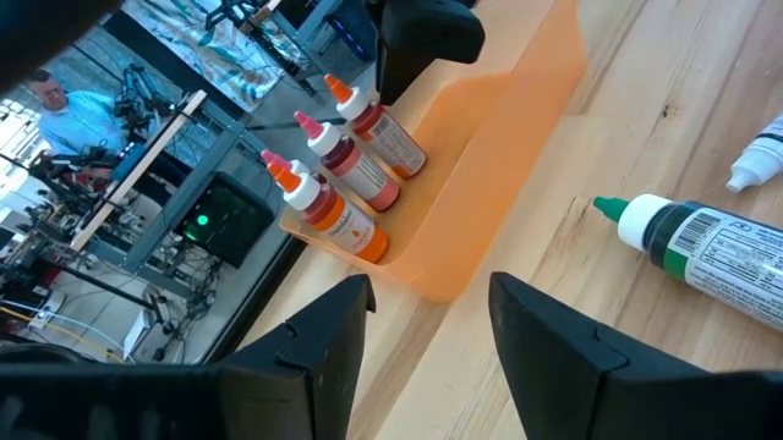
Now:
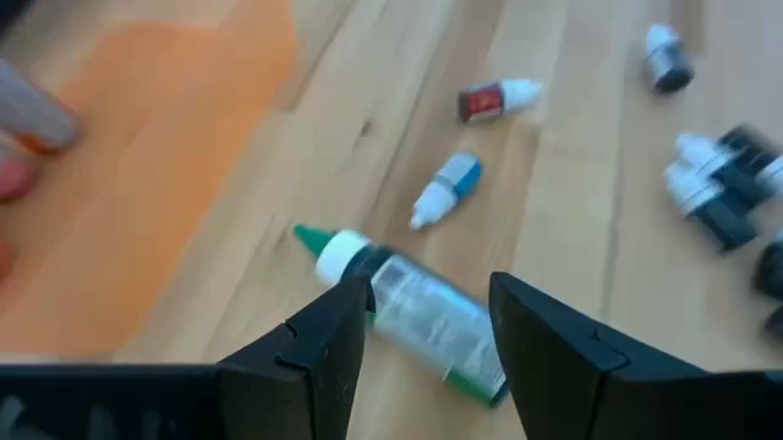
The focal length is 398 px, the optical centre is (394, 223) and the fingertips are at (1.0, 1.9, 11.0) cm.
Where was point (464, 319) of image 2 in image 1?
out of view
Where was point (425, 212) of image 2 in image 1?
[746, 173]
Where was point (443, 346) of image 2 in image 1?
[777, 284]
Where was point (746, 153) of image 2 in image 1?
out of view
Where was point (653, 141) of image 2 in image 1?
out of view
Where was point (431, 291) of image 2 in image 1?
[754, 235]
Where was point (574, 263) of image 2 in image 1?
out of view
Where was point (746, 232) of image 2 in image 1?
out of view
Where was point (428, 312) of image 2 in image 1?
[753, 254]
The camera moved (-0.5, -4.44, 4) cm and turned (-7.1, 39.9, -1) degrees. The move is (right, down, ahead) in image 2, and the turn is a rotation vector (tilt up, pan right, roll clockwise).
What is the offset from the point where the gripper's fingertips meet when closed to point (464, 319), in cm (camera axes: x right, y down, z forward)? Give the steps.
In image 1: out of view, so can't triangulate
Depth ≈ 15.4 cm
Right of the camera = (x - centre x) * depth / focal length = (464 - 394) * 15.4 / 398 = 2.7 cm
Down from the camera = (y - centre y) * depth / focal length = (319 - 223) * 15.4 / 398 = 3.7 cm
From the fingertips = (right, down, depth) - fingertips = (2.7, 3.7, 15.4) - (1.0, 1.9, 11.0) = (1.7, 1.8, 4.4) cm
Would the fingertips close on that exact spot? no
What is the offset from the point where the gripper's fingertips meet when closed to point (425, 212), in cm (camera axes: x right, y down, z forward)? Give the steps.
In image 1: (746, 173)
Lens distortion: small
Corrected for the turn = (746, 173) rotated by (7.1, -39.9, 1) degrees = (408, 142)
Shift in y = 142 - 212 = -70 px
Pixels from centre = 142 - 223 = -81 px
Depth = (focal length * move down - pixels from centre * move ahead) / shift = (398 * (-4.44) - (-81) * 4) / (-70) = (-1767.12 - (-324)) / (-70) = -1443.12 / (-70) = 20.6 cm
Right of the camera = (x - centre x) * depth / focal length = (425 - 394) * 20.6 / 398 = 1.6 cm
Down from the camera = (y - centre y) * depth / focal length = (212 - 223) * 20.6 / 398 = -0.6 cm
From the fingertips = (right, down, depth) - fingertips = (1.6, -0.6, 20.6) - (1.0, 1.9, 11.0) = (0.6, -2.5, 9.6) cm
Would the fingertips close on that exact spot? no
